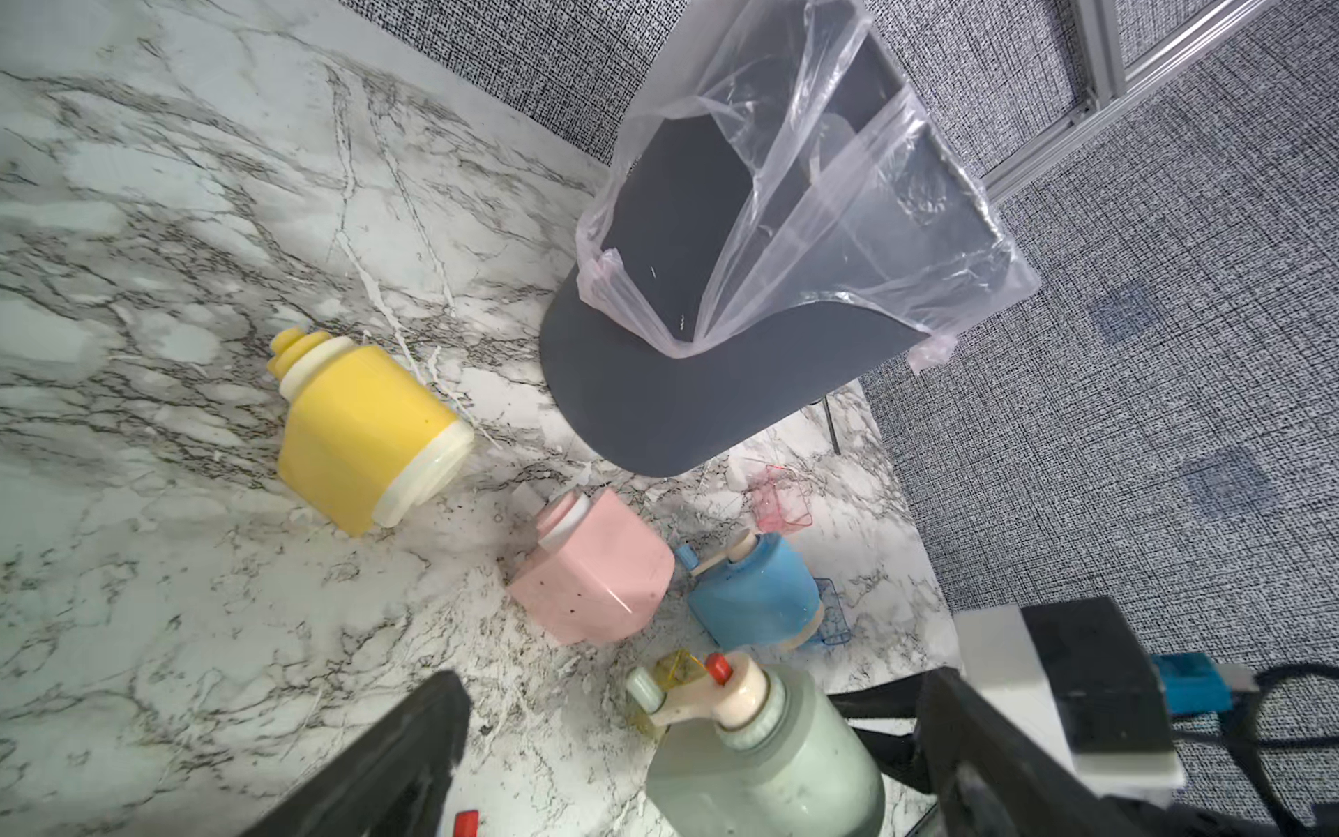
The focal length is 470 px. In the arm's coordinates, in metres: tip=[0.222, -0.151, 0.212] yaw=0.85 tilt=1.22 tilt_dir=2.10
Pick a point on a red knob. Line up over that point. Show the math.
Red knob: at (718, 667)
Where the gripper would land: (402, 746)
Error right in the image ≈ 0.076 m
Error up in the image ≈ 0.023 m
Image right, in the arm's axes = (cos(yaw), sin(yaw)) = (cos(0.85), sin(0.85)) = (0.660, 0.751)
Image up, in the arm's axes = (-sin(yaw), cos(yaw)) = (-0.751, 0.660)
Move = error right × image right + error up × image up = 0.076 × (0.660, 0.751) + 0.023 × (-0.751, 0.660) = (0.033, 0.072) m
New position = tip + move = (0.222, -0.151) + (0.033, 0.072) = (0.255, -0.079) m
Length of the move = √(0.033² + 0.072²) = 0.079 m
Lined up before the move (within 0.02 m)? 0.079 ≥ 0.02, so no
